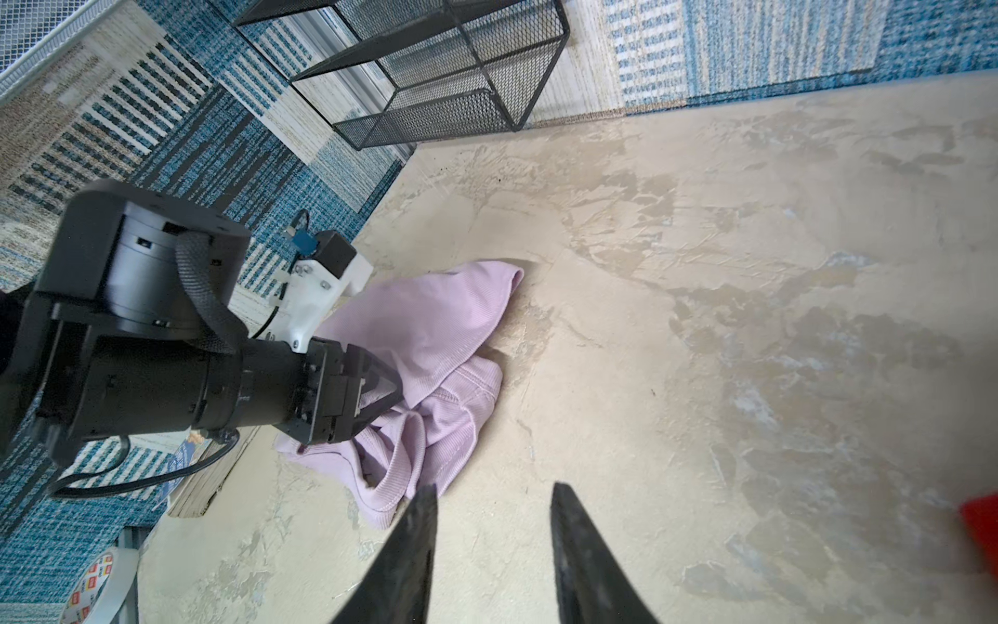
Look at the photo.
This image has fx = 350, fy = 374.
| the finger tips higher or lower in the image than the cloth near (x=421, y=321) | Lower. |
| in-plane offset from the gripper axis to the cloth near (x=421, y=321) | Left by 6.7 centimetres, down by 8.0 centimetres. |
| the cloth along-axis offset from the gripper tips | 24.2 centimetres. |
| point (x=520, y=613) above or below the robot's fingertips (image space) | Below. |
